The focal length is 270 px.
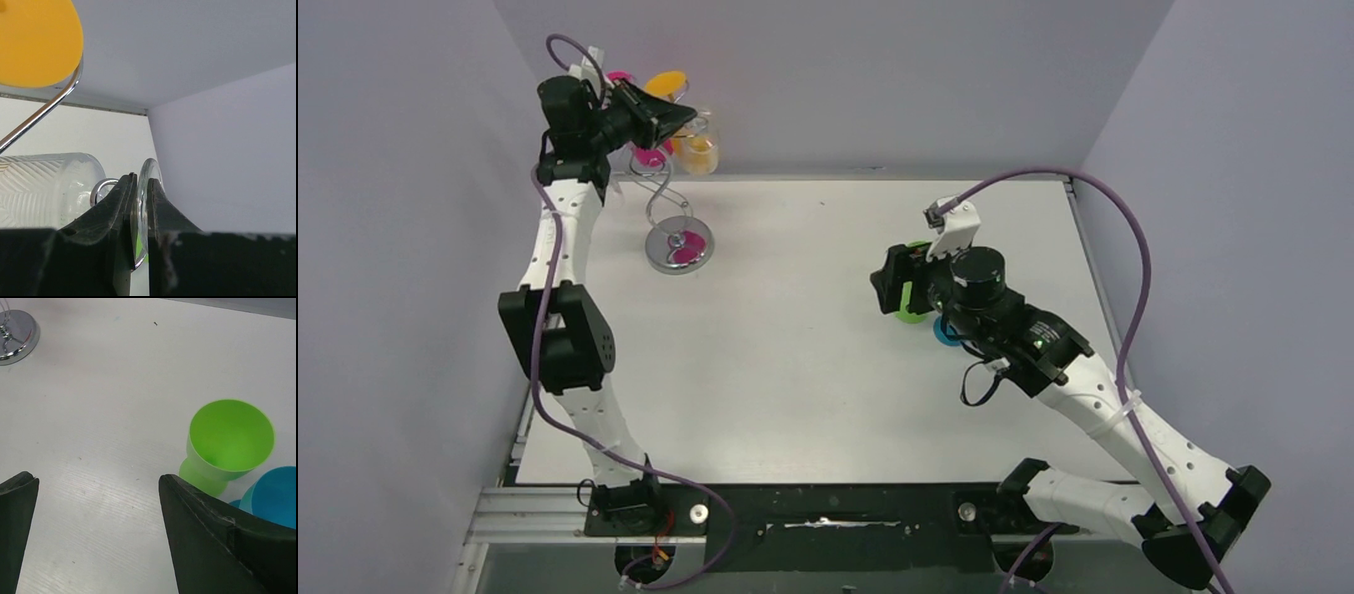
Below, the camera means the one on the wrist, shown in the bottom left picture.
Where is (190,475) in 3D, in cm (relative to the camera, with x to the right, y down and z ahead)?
(6.6, 4.8, 44.5)

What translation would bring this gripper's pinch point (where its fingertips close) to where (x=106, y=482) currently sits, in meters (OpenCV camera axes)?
(-0.042, 0.045, 0.300)

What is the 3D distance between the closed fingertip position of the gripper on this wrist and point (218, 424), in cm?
21.9

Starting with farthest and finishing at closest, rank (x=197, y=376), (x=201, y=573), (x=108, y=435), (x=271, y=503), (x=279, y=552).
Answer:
(x=197, y=376) → (x=108, y=435) → (x=271, y=503) → (x=201, y=573) → (x=279, y=552)

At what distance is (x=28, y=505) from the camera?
0.405 feet

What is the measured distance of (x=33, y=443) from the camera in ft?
1.55

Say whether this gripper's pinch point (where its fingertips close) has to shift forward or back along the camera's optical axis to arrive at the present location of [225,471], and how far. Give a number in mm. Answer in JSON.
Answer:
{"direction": "forward", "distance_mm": 134}

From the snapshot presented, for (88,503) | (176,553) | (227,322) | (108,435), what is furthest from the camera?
(227,322)

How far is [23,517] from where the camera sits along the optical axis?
0.11 meters

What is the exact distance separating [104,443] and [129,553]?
0.19 metres

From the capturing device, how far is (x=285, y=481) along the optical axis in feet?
1.00

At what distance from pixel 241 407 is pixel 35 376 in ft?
1.36

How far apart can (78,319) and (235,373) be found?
0.35 meters

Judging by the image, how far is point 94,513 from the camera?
1.406ft

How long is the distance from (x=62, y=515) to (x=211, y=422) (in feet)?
0.91

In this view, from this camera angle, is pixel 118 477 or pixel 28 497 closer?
pixel 28 497

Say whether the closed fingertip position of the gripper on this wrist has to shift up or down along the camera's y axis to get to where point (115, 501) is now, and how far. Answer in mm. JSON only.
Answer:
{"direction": "down", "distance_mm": 74}

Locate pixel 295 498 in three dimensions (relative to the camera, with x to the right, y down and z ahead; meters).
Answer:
(0.159, 0.058, 0.322)

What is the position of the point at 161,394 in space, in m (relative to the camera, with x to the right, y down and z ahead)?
(0.023, -0.097, 0.506)

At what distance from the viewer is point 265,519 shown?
1.205 ft

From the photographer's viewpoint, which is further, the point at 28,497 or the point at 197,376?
the point at 197,376

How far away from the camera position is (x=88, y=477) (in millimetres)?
450

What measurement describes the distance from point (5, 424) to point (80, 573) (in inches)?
12.32

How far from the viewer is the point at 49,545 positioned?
41.0 cm

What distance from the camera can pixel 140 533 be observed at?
0.42 m

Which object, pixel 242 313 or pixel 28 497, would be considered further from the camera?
pixel 242 313

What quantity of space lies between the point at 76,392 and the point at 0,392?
167mm
